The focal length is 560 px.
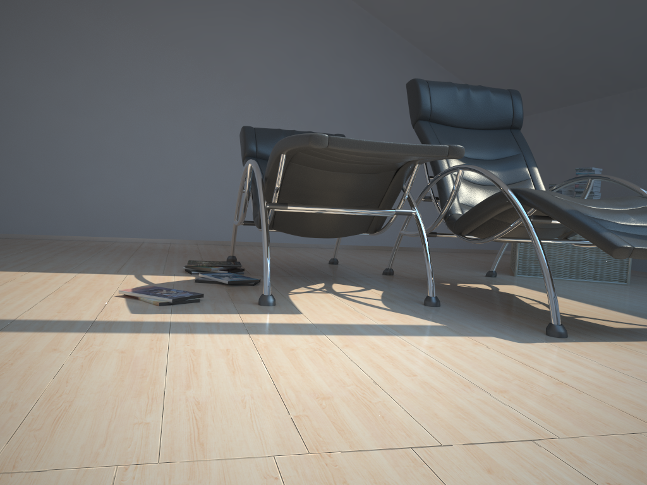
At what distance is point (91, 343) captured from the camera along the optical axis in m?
1.62

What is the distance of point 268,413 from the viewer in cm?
114

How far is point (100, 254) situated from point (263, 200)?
2.01 meters

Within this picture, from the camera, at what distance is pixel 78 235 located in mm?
5208

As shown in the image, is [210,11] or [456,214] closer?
[456,214]

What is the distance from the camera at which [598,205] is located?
2336 millimetres

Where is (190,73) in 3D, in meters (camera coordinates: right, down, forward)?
(-1.27, -1.61, 5.35)

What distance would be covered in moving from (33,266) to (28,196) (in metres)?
2.19

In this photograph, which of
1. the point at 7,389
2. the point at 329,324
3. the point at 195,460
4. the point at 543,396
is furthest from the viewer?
the point at 329,324

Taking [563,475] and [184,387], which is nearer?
[563,475]

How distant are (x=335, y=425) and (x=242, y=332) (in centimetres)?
81

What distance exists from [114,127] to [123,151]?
233mm

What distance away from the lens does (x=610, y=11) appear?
3882 millimetres

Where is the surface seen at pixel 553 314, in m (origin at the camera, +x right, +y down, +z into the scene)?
(0.84, 0.26, 2.04)

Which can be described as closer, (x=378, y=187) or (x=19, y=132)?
(x=378, y=187)

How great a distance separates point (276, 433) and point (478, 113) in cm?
291

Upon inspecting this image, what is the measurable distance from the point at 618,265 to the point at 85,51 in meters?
4.76

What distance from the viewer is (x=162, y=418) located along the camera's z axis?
1089 millimetres

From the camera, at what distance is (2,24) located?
16.2 feet

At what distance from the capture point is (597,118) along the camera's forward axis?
4.97 meters

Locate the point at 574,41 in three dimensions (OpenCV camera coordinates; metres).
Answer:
(1.97, -1.58, 4.40)

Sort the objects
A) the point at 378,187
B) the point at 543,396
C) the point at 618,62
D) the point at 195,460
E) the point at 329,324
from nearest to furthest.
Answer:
1. the point at 195,460
2. the point at 543,396
3. the point at 329,324
4. the point at 378,187
5. the point at 618,62

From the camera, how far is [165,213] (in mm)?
5384
